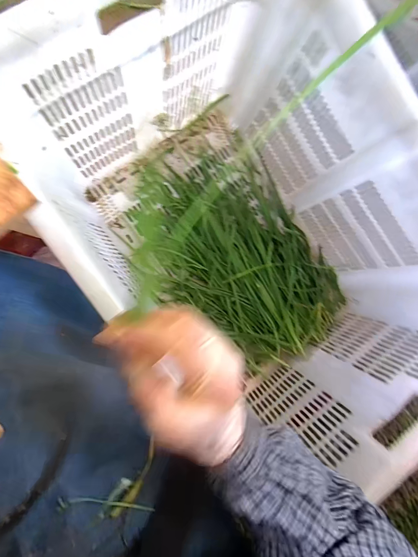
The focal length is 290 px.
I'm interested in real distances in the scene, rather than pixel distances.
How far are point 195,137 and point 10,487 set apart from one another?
0.676 metres

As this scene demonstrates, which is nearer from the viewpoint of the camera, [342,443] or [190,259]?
[342,443]

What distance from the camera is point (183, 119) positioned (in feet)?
2.047

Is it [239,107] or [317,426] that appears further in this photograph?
[239,107]

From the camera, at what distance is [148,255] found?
0.660m

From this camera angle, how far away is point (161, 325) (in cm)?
18.3

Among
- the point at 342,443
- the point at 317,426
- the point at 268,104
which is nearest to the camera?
the point at 342,443

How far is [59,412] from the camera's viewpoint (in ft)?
0.812

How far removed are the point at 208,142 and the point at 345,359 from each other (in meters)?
0.560

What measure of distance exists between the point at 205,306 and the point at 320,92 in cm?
44.7

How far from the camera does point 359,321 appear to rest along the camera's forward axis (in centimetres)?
67.9

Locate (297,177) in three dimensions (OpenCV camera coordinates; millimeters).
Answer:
(191, -219, 637)

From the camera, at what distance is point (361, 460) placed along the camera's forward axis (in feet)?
1.324

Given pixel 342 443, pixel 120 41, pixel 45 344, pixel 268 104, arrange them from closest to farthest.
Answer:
pixel 45 344 < pixel 120 41 < pixel 342 443 < pixel 268 104

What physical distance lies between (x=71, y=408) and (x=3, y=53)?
13.80 inches

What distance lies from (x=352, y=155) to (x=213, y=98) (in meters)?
0.337

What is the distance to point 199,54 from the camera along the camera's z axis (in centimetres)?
49.4

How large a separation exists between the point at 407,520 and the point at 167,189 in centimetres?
70.9

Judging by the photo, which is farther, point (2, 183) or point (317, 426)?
point (317, 426)

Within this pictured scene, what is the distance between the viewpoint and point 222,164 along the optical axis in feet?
2.225

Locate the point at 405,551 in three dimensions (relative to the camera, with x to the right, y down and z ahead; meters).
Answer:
(0.152, 0.211, 0.227)

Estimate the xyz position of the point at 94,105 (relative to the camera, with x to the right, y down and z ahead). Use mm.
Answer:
(-174, -263, 447)

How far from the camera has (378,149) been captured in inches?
17.34
